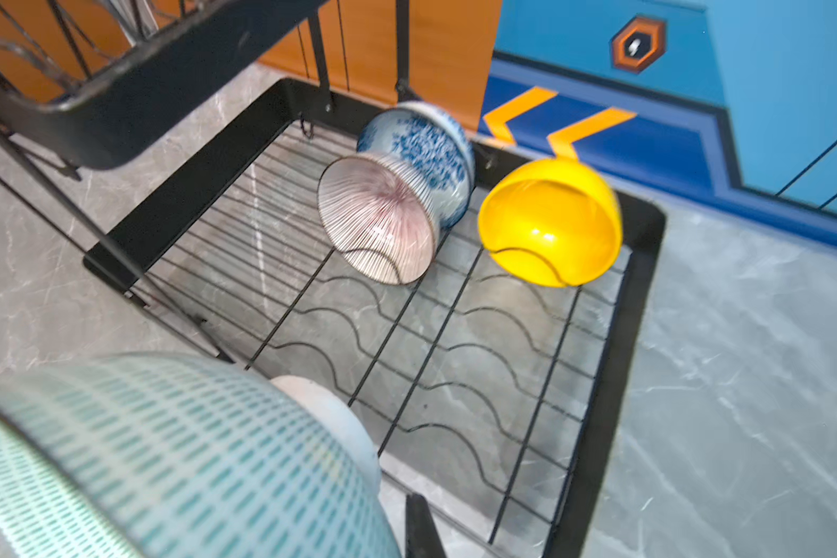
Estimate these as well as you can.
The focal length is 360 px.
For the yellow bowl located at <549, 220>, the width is 4 in.
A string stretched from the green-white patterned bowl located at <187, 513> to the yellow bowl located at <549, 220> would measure 13 in.
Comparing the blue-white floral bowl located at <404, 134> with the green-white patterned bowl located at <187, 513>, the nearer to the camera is the green-white patterned bowl.
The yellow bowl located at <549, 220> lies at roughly 13 in from the camera.
